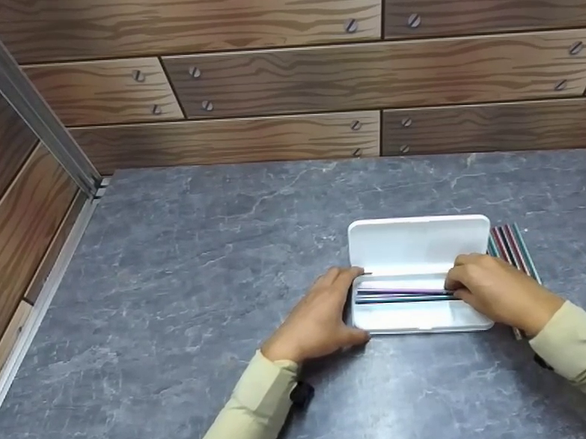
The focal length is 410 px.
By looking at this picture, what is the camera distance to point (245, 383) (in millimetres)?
460

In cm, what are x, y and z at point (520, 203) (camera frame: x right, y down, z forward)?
(39.6, -2.9, 67.1)

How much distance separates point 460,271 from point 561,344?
5.74 inches

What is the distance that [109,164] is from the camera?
0.885 m

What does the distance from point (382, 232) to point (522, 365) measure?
26.0cm

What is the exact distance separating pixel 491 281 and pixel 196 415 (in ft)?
1.365

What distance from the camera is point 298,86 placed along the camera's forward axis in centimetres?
69.8

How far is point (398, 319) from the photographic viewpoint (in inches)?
22.46

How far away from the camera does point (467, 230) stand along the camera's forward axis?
561mm

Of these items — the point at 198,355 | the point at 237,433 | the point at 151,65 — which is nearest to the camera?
the point at 237,433

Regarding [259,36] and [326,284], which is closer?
[326,284]

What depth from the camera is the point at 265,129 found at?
780 millimetres

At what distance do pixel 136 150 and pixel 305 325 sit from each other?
1.781 ft

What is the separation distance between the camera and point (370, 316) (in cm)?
57.9

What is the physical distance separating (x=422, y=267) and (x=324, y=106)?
0.332 metres

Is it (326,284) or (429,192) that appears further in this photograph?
(429,192)

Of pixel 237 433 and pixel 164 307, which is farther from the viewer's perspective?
pixel 164 307

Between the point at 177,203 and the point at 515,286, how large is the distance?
596 millimetres

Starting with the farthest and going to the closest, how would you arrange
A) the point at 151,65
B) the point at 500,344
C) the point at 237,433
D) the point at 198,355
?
the point at 151,65, the point at 198,355, the point at 500,344, the point at 237,433

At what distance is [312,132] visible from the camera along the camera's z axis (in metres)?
0.774

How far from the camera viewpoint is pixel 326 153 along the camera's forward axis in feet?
2.645

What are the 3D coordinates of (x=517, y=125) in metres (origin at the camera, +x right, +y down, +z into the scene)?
(0.418, -0.175, 0.717)

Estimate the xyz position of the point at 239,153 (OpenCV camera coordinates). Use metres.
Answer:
(-0.104, -0.130, 0.827)
